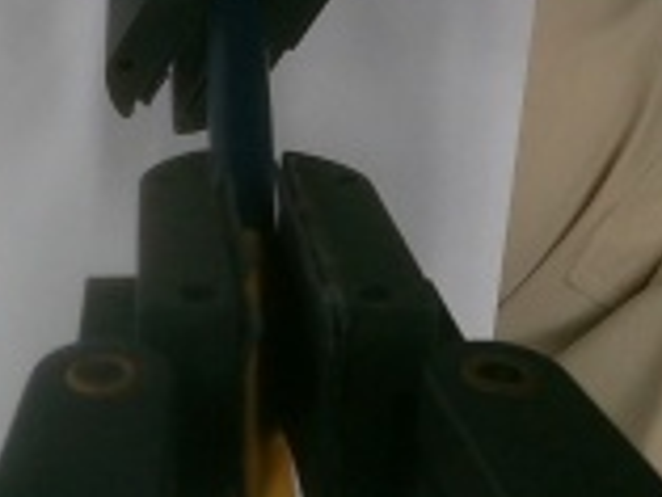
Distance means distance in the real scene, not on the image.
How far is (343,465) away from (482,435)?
1.7 cm

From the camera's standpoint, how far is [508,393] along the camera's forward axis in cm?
6.9

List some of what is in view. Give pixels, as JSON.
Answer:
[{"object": "thin brush", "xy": [238, 103]}]

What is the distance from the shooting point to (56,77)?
173 millimetres

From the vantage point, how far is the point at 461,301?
8.59 inches

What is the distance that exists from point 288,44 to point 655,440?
0.248 m

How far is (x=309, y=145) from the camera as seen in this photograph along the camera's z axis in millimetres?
201

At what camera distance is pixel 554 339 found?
0.343 meters

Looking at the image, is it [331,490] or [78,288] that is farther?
[78,288]

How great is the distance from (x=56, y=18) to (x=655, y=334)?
24.8 cm

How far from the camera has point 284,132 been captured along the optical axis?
0.198 metres

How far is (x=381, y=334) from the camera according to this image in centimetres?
7.5

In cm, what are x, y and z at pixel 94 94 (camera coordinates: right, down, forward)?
(-4.7, -3.1, 17.7)

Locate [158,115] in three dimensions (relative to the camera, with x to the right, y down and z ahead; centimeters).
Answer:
(-3.5, -2.7, 18.4)

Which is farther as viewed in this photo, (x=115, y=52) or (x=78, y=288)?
(x=78, y=288)

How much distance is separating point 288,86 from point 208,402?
133 millimetres

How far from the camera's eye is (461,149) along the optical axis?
22.2 cm
